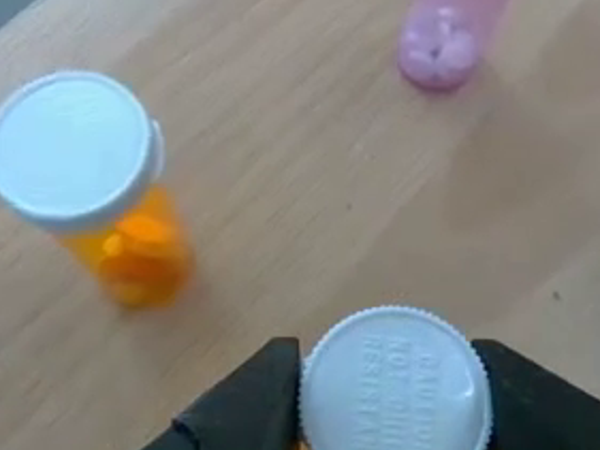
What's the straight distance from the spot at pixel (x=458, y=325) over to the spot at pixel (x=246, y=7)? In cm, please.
10.4cm
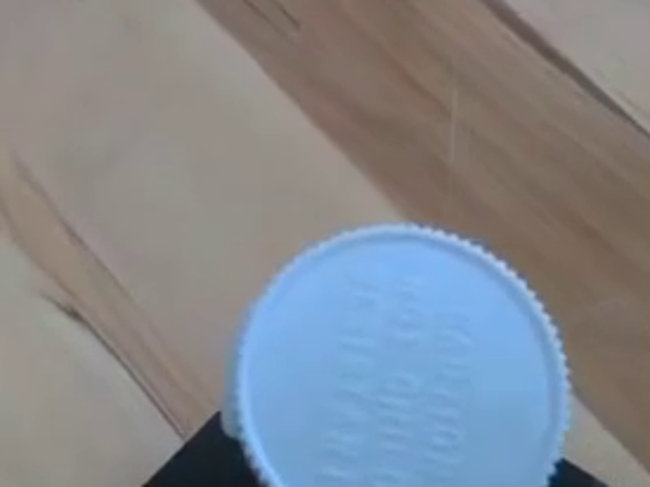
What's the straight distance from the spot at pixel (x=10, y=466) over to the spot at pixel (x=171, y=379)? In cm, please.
2.8cm
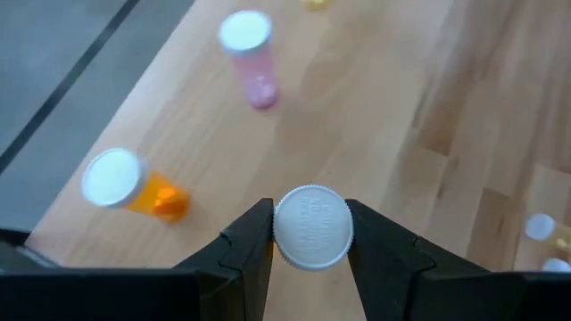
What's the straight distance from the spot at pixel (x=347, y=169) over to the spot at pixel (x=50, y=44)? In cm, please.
206.2cm
